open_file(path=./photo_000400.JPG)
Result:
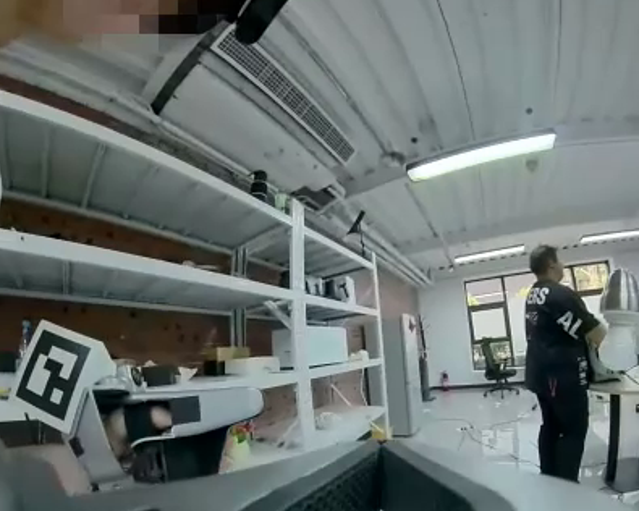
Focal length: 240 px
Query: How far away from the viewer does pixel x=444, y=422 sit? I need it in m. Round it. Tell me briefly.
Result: Roughly 2.4 m.
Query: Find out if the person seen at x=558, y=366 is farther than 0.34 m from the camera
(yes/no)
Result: yes
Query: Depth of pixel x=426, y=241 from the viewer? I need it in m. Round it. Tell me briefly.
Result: Close to 4.0 m.
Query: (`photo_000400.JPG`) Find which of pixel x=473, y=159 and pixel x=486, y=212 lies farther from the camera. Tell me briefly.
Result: The more distant is pixel x=486, y=212.
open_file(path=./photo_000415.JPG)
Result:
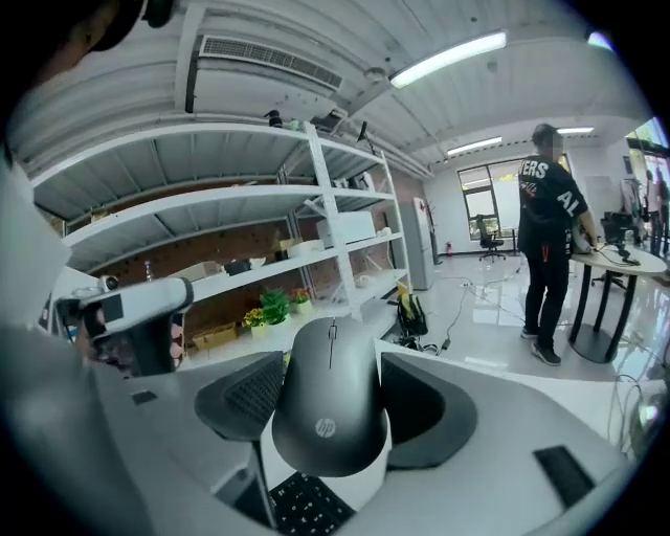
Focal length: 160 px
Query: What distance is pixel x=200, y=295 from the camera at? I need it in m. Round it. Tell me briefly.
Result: I'd say 0.6 m.
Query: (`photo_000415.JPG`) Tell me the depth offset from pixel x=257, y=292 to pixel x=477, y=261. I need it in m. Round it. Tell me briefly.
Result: 1.7 m behind.
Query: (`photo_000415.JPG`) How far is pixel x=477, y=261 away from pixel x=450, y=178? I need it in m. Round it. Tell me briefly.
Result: Looks like 2.6 m.
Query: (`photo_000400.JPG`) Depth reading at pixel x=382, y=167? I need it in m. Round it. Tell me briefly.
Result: It's roughly 2.5 m from the lens.
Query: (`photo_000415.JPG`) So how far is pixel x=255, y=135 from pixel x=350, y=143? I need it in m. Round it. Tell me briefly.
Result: I'd say 1.7 m.
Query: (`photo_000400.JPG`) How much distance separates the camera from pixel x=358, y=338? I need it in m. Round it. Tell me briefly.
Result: Roughly 2.9 m.
